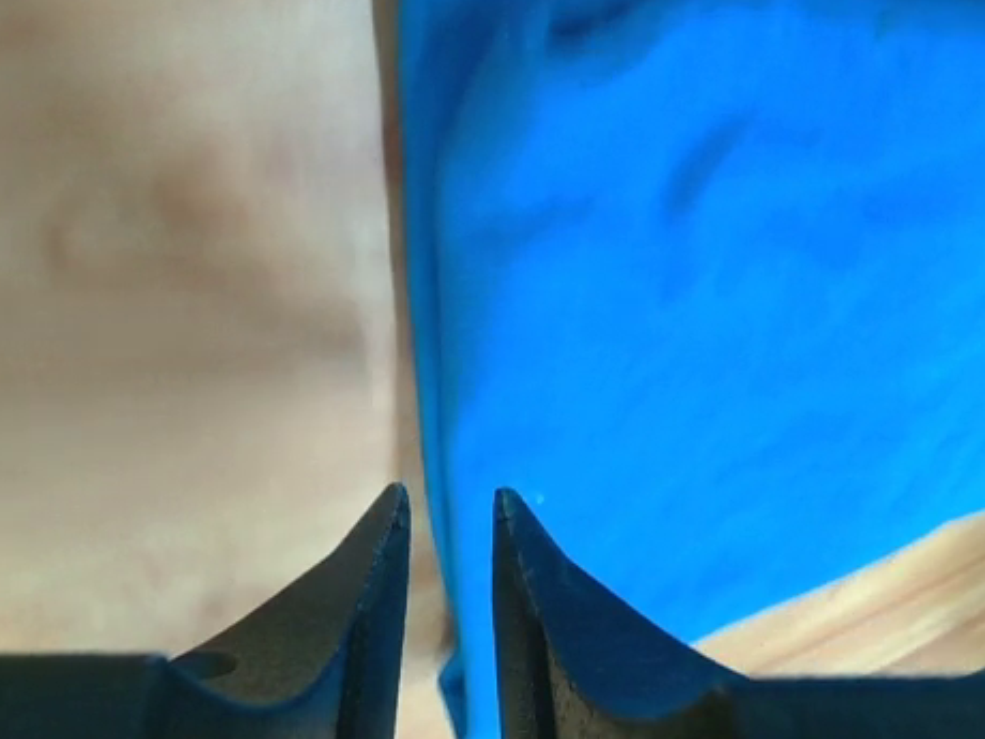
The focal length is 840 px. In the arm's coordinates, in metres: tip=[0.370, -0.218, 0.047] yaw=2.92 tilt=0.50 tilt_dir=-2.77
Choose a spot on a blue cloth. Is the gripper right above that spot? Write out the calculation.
Blue cloth: at (767, 240)
Spot straight below the gripper: (380, 409)
Offset right in the picture ≈ 0.082 m
Offset up in the picture ≈ 0.030 m
Picture right, in the arm's axes = (cos(yaw), sin(yaw)) = (cos(2.92), sin(2.92)) = (-0.976, 0.220)
Picture up, in the arm's axes = (-sin(yaw), cos(yaw)) = (-0.220, -0.976)
Move = offset right · picture right + offset up · picture up = 0.082 · (-0.976, 0.220) + 0.030 · (-0.220, -0.976) = (-0.087, -0.011) m
New position = tip + move = (0.370, -0.218) + (-0.087, -0.011) = (0.283, -0.229) m
Length of the move = √((-0.087)² + (-0.011)²) = 0.088 m
Lined up (within 0.02 m)? 0.088 ≥ 0.02, so no
